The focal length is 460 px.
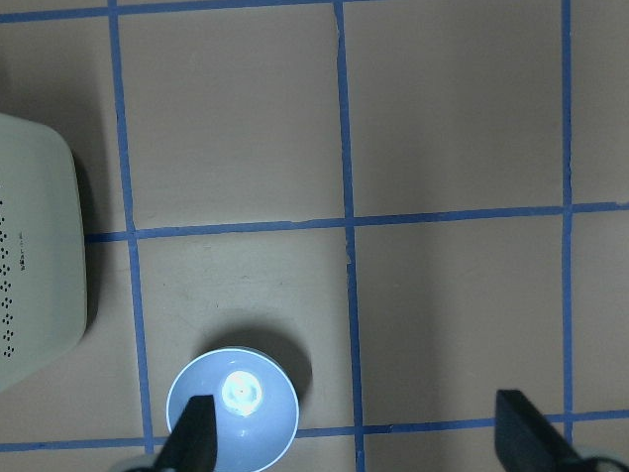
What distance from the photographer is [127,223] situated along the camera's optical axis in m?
0.504

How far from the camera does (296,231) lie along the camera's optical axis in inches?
19.82

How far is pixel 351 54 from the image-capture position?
48.7 cm

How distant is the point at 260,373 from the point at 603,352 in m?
0.387

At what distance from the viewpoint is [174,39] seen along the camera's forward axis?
48.7cm

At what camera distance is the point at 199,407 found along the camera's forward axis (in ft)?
0.445

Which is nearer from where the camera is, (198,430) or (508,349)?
(198,430)

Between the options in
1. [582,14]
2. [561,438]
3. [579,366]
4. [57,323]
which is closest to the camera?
[561,438]

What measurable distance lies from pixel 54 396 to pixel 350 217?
39.0cm

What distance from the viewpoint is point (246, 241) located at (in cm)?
50.5

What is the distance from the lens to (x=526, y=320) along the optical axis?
51.0 cm

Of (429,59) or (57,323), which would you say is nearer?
(57,323)

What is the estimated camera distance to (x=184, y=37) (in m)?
0.486

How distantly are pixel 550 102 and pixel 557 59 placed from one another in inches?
1.78

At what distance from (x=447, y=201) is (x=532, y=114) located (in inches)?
5.11

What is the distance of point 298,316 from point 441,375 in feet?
0.571

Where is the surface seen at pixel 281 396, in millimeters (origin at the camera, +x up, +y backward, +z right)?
(-174, -499, -36)

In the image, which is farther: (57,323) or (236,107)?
(236,107)

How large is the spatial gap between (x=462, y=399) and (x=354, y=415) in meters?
0.124

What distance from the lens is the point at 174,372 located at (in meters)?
0.519

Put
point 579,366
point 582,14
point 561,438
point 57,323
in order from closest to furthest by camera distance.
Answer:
point 561,438
point 57,323
point 582,14
point 579,366

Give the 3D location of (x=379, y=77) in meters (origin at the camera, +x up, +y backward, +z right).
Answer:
(0.169, -0.489, 0.070)

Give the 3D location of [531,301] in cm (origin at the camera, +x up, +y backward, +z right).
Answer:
(-7.3, -50.8, 24.1)
